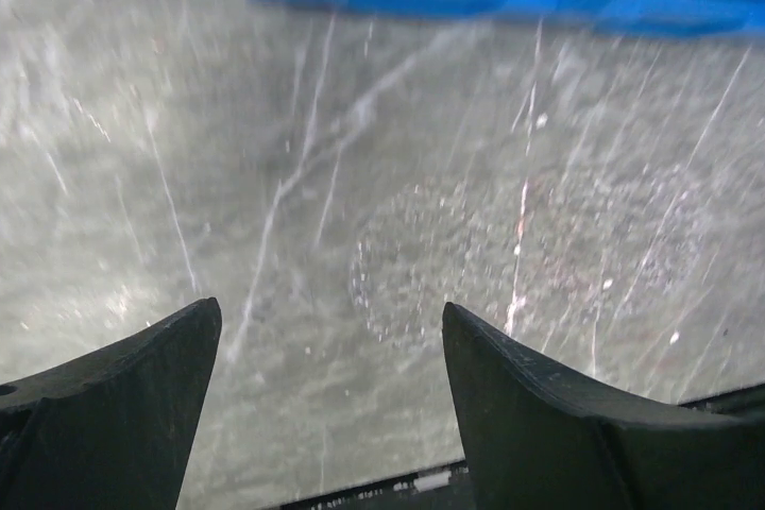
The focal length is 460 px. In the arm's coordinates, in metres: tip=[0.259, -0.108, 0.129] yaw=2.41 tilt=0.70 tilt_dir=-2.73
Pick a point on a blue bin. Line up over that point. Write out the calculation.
Blue bin: pixel (673, 26)
Spot straight below the gripper: (267, 235)
Error right in the image ≈ 0.221 m
Error up in the image ≈ 0.116 m
Image right, in the arm's axes = (cos(yaw), sin(yaw)) = (cos(2.41), sin(2.41)) = (-0.744, 0.668)
Image up, in the arm's axes = (-sin(yaw), cos(yaw)) = (-0.668, -0.744)
Move = error right * image right + error up * image up = 0.221 * (-0.744, 0.668) + 0.116 * (-0.668, -0.744) = (-0.242, 0.061) m
Target = tip + move = (0.259, -0.108) + (-0.242, 0.061) = (0.017, -0.047) m
Distance to move = sqrt((-0.242)^2 + 0.061^2) = 0.250 m
Lined up already (within 0.02 m)? 0.250 >= 0.02, so no
